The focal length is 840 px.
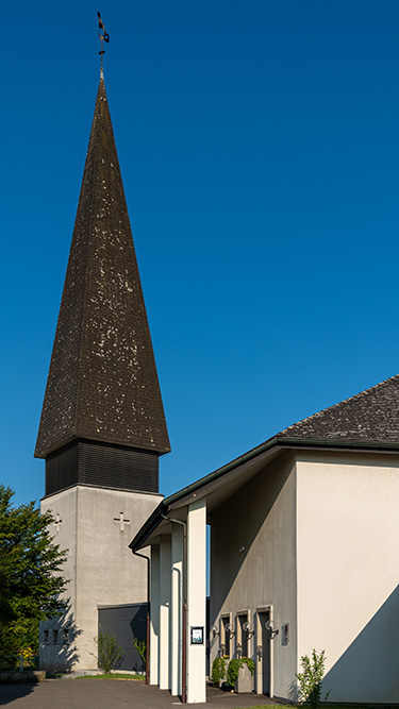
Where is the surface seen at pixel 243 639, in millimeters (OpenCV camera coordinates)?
(1154, 7543, 22234)

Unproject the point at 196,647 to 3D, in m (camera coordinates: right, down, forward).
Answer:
(-0.07, 6.31, 18.06)

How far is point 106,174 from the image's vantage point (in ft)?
163

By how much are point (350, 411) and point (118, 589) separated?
82.0 ft

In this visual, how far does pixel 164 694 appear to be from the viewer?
21453mm

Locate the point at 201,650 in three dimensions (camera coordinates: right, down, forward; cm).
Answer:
(5, 638, 1814)

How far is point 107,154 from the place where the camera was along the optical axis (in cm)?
5069

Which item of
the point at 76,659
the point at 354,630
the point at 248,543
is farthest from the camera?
the point at 76,659

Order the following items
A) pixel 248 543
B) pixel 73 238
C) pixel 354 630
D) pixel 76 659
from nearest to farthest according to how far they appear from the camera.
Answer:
pixel 354 630 < pixel 248 543 < pixel 76 659 < pixel 73 238

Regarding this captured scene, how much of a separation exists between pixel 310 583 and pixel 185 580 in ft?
8.89

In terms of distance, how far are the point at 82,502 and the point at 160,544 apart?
17104 mm

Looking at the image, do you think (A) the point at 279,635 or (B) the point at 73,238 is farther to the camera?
(B) the point at 73,238

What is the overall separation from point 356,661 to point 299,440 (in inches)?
191

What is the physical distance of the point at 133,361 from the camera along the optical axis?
1810 inches

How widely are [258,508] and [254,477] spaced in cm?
79

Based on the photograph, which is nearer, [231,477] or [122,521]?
[231,477]

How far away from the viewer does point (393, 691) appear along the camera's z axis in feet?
58.6

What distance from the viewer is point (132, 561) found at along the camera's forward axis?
140ft

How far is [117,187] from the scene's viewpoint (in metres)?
50.2

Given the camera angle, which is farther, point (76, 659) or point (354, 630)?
point (76, 659)

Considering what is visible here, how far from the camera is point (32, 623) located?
31.8m

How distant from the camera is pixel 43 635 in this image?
42688 mm

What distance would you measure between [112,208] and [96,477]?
16129mm
